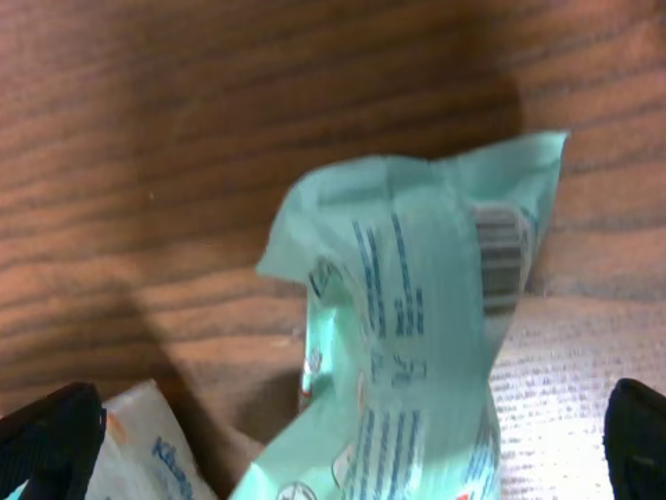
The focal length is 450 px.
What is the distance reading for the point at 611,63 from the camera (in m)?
0.12

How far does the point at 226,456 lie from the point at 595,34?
0.17 metres

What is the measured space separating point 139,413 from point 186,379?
0.02 m

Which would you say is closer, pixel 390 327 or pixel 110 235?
pixel 390 327

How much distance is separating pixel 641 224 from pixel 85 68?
0.547 ft

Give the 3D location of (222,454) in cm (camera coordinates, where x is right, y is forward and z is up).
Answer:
(-3.8, 15.4, -7.1)

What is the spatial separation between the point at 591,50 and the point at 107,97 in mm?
137

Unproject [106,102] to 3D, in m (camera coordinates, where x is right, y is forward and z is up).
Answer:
(-0.071, 0.137, 0.046)

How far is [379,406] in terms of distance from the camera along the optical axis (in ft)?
0.28

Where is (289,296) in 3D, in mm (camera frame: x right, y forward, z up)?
(-14, 140, -14)

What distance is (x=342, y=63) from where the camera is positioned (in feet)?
0.41

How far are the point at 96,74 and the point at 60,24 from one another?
1.9cm

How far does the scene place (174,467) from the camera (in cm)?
13.2

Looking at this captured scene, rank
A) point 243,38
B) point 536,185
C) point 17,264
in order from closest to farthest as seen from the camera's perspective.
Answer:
point 536,185
point 243,38
point 17,264

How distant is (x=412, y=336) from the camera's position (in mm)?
85

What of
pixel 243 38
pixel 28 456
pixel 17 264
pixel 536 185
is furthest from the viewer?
pixel 17 264

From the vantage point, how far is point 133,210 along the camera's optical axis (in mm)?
142

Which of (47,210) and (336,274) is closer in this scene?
(336,274)

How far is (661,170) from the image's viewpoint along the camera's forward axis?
4.65 inches

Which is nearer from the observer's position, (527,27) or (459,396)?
(459,396)

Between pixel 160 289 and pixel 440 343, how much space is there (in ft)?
0.32

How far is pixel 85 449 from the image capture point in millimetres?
90

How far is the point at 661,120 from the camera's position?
0.12 meters
